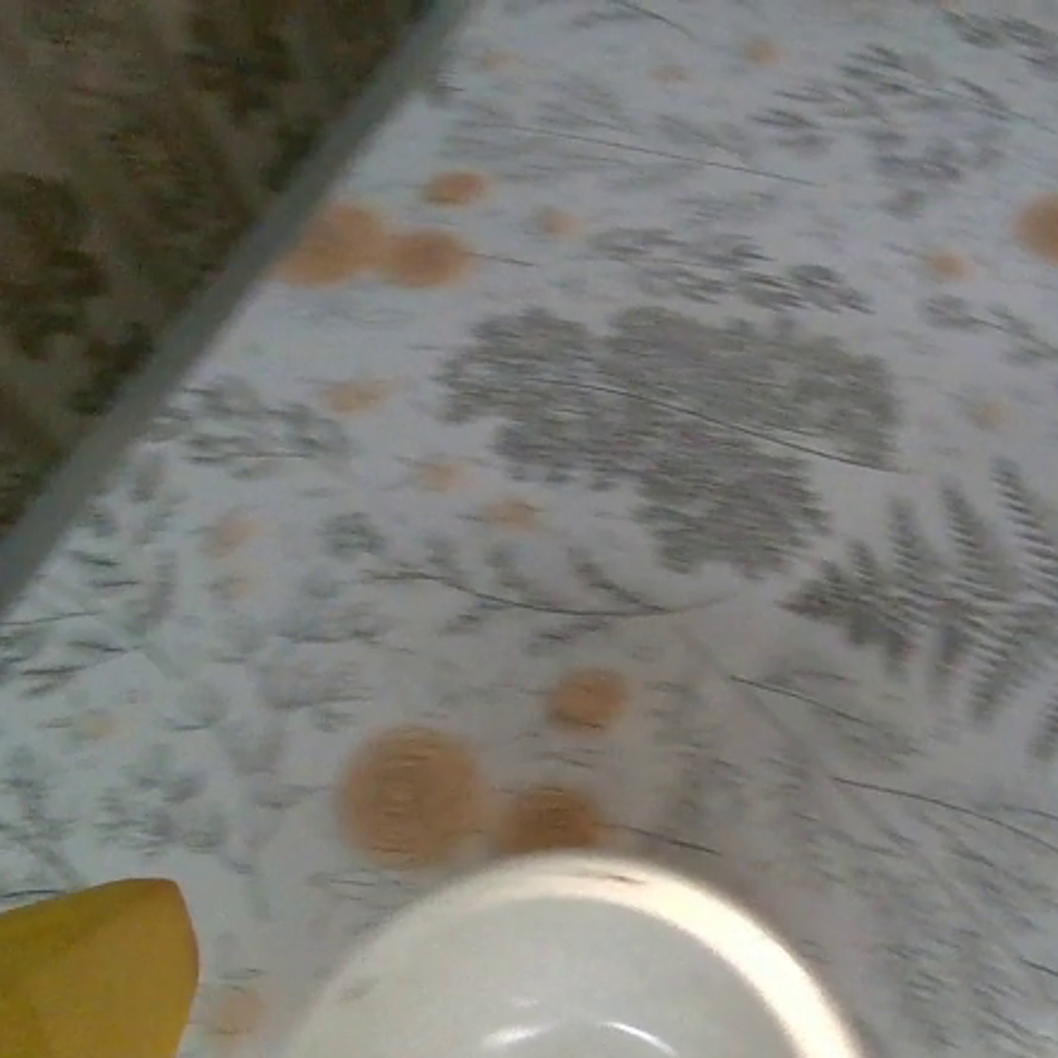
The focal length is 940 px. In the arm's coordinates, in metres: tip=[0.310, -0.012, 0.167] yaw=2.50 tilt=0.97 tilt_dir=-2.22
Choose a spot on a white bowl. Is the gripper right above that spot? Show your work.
White bowl: at (585, 1008)
Where the gripper would land: (657, 1022)
Offset right in the image ≈ -0.017 m
Offset up in the image ≈ 0.003 m
Image right, in the arm's axes = (cos(yaw), sin(yaw)) = (cos(2.50), sin(2.50)) = (-0.801, 0.598)
Image up, in the arm's axes = (-sin(yaw), cos(yaw)) = (-0.598, -0.801)
Move = offset right · image right + offset up · image up = -0.017 · (-0.801, 0.598) + 0.003 · (-0.598, -0.801) = (0.012, -0.013) m
Target = tip + move = (0.310, -0.012) + (0.012, -0.013) = (0.322, -0.025) m
Length of the move = √(0.012² + (-0.013)²) = 0.018 m
Lined up (within 0.02 m)? 0.018 < 0.02, so yes
